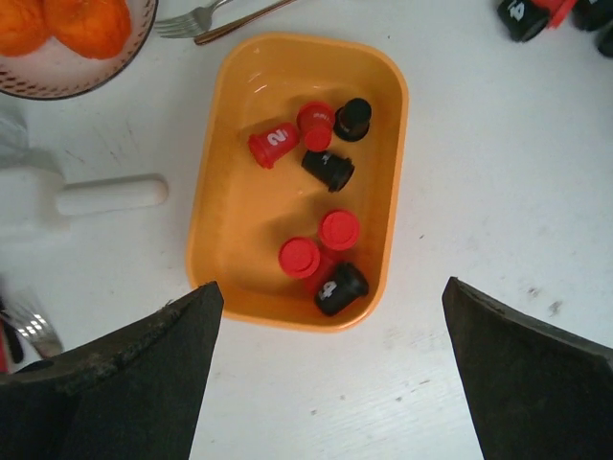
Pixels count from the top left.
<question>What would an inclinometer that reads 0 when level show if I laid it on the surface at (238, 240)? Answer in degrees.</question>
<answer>2</answer>
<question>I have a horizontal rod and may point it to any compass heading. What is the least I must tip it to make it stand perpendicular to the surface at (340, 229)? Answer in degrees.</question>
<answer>85</answer>
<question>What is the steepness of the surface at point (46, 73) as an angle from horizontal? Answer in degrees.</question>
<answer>18</answer>
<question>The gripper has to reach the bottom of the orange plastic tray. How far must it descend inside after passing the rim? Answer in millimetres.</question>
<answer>63</answer>
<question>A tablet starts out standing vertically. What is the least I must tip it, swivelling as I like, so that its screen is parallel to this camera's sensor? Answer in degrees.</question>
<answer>86</answer>
